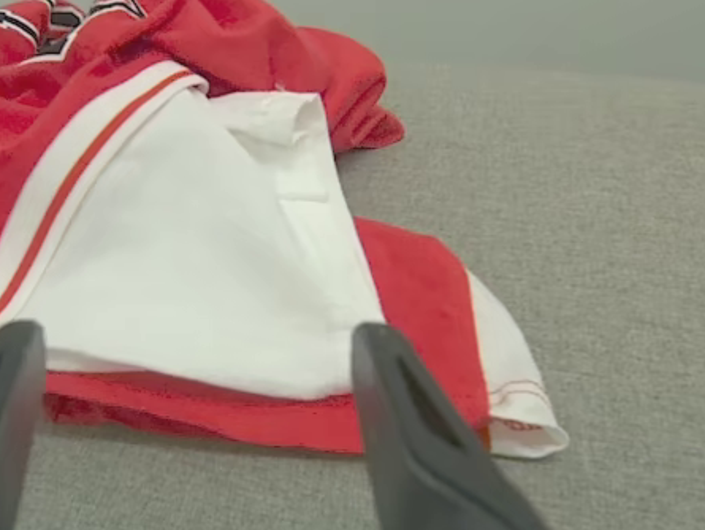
The camera is separated from pixel <10, 215> by 23.0 centimetres.
Of pixel <213, 286> and pixel <642, 305>, the lower depth value goes to pixel <213, 286>.
Along the camera's viewing axis, pixel <106, 122> is 24.7 centimetres out.
In camera coordinates, pixel <146, 183> has a depth of 25.0 centimetres.
The estimated depth of pixel <366, 200> from the camera is 33.8 centimetres.
The straight-line distance between pixel <106, 462> and pixel <213, 286> is 6.4 centimetres.
Measured point to point, pixel <10, 215> and pixel <642, 305> are 21.3 centimetres apart.
